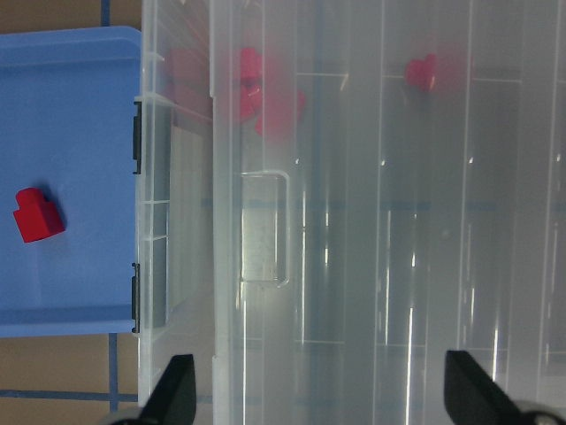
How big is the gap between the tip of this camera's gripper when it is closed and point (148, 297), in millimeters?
195

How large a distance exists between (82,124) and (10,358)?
30.1 centimetres

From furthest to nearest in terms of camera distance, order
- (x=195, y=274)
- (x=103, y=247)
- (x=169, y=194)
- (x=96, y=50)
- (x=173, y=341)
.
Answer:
(x=103, y=247)
(x=96, y=50)
(x=195, y=274)
(x=173, y=341)
(x=169, y=194)

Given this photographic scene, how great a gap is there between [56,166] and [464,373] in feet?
1.612

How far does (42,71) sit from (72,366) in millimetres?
353

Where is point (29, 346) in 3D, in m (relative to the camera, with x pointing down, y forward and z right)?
(0.162, 0.500, -0.313)

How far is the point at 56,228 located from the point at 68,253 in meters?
0.035

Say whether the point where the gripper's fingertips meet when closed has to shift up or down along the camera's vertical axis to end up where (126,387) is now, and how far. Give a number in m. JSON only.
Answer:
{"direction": "down", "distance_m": 0.154}

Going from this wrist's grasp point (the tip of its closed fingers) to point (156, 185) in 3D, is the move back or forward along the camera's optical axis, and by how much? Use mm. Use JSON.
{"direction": "forward", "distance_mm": 154}

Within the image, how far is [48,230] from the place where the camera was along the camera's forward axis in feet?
1.501

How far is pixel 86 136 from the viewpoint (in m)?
0.477

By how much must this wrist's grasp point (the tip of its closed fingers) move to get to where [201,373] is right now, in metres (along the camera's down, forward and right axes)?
(0.116, 0.287, -0.104)

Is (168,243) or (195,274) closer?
(168,243)

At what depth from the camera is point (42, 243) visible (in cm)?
48.9

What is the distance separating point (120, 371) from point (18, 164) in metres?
0.276

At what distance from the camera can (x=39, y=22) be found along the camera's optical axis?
1.539 feet

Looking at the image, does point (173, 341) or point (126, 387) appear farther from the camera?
point (126, 387)

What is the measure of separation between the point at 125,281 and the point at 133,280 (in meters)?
0.184

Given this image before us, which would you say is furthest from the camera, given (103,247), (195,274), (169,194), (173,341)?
(103,247)

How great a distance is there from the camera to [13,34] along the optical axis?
44.5 centimetres

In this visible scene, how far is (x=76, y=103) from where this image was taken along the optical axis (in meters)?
0.474

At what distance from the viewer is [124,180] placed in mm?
479

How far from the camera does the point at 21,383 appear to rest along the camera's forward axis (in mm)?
504

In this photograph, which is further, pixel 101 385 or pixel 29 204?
pixel 101 385

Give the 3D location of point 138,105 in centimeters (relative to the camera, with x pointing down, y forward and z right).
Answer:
(-8.1, 30.8, -11.0)

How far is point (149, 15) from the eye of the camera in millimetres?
299

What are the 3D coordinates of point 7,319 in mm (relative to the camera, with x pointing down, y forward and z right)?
(124, 484, -329)
